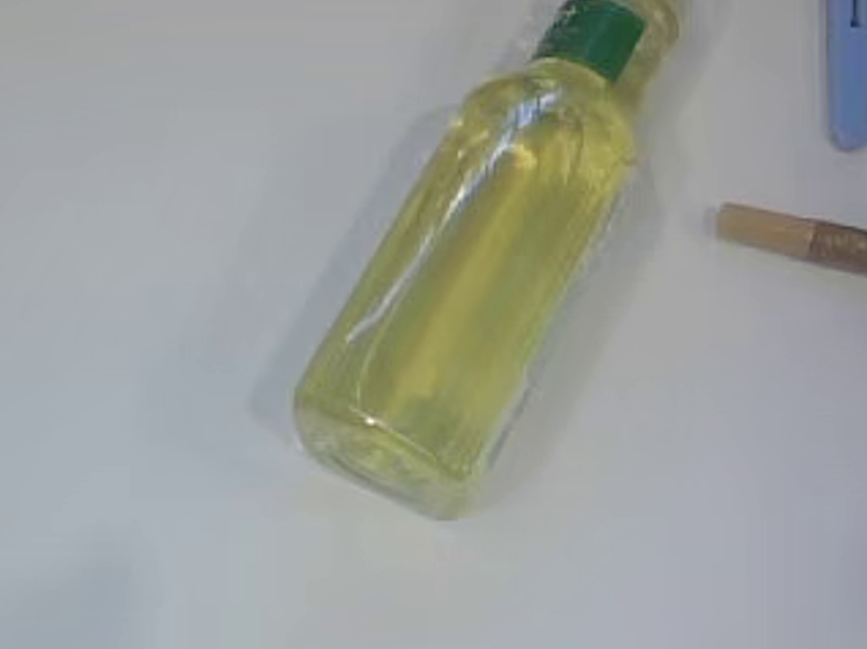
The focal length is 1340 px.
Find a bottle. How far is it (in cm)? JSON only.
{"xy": [415, 380], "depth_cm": 38.7}
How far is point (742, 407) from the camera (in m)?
0.451
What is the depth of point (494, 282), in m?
0.401
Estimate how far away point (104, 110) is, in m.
0.477
